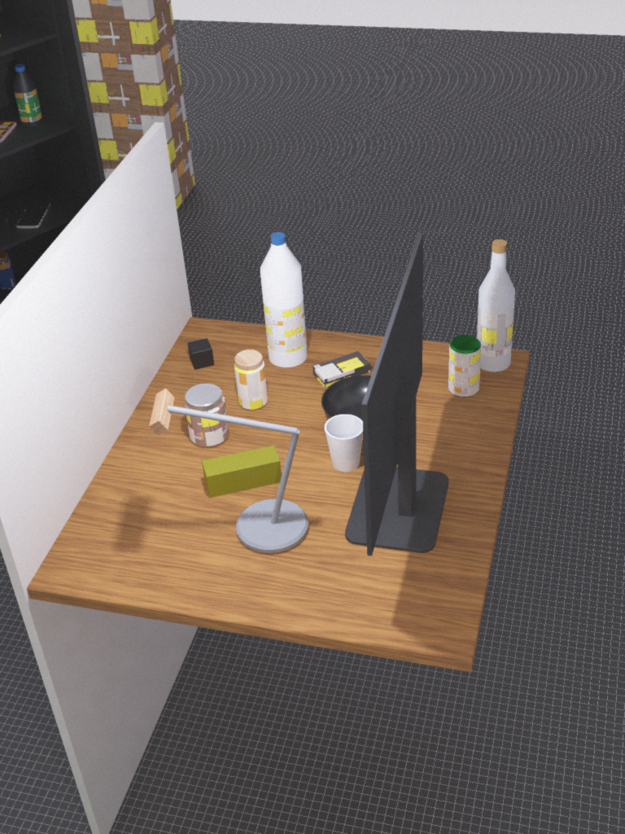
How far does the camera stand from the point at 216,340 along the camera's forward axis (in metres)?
2.64

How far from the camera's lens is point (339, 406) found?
7.874 feet

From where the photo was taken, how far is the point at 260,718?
9.219 feet

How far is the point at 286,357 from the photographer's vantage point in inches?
99.13

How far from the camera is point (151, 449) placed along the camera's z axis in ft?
7.67

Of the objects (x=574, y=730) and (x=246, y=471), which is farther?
(x=574, y=730)

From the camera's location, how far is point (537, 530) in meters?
3.27

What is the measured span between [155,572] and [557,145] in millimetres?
3789

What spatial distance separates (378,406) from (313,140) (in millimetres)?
3848

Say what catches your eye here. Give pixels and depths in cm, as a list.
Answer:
- cube (201,353): 252.6 cm
- cup (344,441): 218.5 cm

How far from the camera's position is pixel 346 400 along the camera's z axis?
7.917ft

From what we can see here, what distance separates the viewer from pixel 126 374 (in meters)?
2.38

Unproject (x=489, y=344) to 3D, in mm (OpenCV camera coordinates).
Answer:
(383, -156, 2438)

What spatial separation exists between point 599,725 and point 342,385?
3.551 ft

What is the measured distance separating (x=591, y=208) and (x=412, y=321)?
294.5 cm

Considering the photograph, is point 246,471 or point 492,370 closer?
point 246,471

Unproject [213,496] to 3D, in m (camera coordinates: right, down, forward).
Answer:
(-0.194, 0.156, 2.208)

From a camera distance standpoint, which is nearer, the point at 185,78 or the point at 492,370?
the point at 492,370
